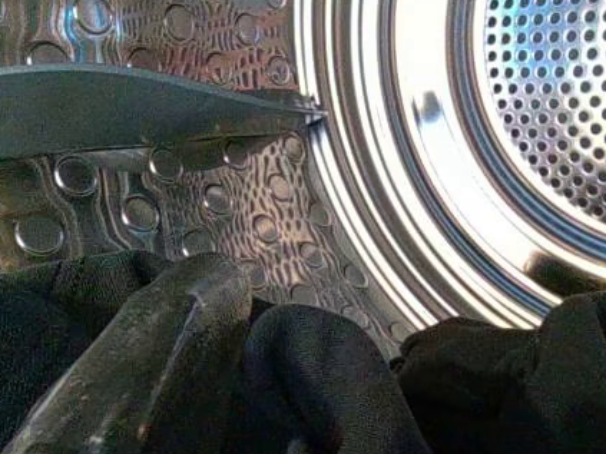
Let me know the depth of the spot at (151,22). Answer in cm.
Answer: roughly 33.7 cm
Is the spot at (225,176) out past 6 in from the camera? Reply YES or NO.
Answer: YES
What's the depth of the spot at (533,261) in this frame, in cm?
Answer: roughly 42.9 cm
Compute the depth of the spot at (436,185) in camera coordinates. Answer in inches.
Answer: roughly 18.2 in
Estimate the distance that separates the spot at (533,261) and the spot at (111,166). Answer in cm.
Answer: roughly 30.5 cm
